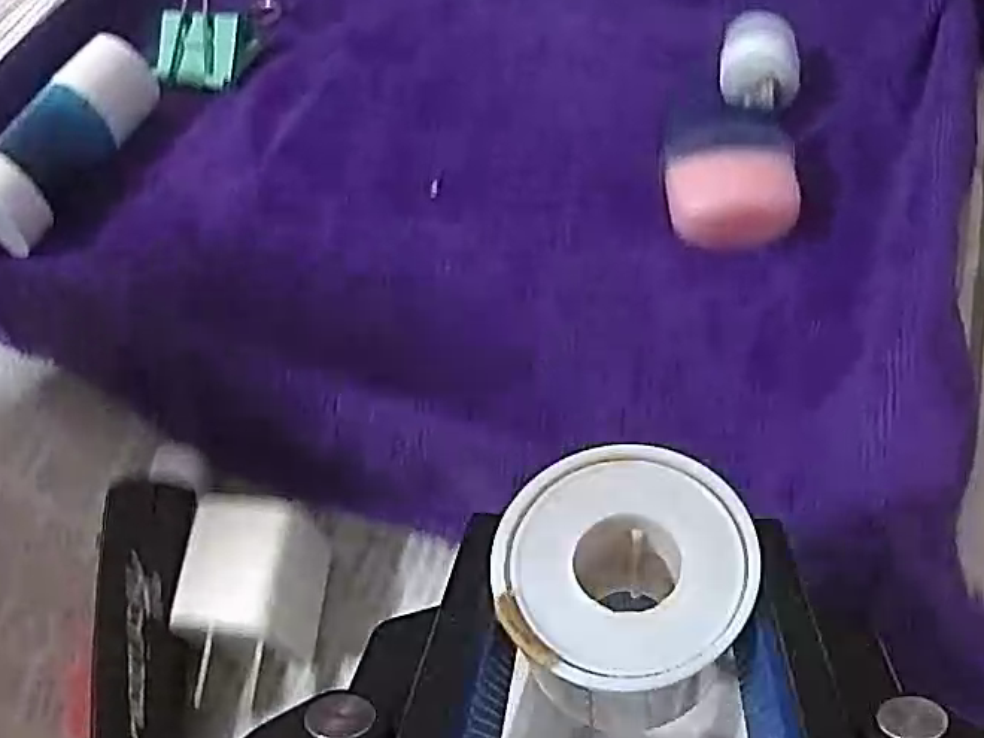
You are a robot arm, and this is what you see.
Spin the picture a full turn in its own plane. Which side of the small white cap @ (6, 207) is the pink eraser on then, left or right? right
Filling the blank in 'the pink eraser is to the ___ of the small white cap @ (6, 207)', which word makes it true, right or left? right
